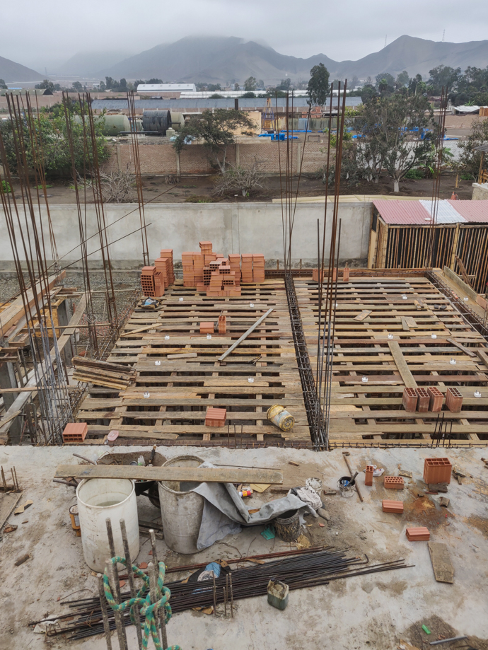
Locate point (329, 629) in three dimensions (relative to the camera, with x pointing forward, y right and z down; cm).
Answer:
(393, 68, 242)

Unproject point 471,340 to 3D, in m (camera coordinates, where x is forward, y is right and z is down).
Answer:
(9.24, 4.30, 0.29)

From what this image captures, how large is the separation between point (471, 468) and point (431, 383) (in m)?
2.55

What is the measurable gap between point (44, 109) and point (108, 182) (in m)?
16.4

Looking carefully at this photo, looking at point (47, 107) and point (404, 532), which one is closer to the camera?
point (404, 532)

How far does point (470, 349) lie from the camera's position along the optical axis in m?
9.03

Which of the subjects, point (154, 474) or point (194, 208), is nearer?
point (154, 474)

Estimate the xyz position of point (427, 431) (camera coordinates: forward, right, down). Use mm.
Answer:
(7051, 2639, 1534)

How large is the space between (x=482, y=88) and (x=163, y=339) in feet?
254

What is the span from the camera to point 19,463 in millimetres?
5799

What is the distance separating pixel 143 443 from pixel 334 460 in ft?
7.95

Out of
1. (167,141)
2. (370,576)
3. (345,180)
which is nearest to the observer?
(370,576)

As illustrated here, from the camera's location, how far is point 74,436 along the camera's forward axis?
657cm

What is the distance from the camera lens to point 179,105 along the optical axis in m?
55.2

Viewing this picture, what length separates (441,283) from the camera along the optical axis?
1159 centimetres

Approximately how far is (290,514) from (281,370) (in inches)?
139

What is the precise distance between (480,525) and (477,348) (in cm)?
493

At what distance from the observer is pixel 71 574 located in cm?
441

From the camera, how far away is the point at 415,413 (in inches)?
291

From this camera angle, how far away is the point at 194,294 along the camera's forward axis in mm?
11256

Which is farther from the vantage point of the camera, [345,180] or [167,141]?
[167,141]

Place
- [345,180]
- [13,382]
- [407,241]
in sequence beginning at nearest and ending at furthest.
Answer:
[13,382] → [407,241] → [345,180]

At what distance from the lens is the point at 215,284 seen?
11.1 metres
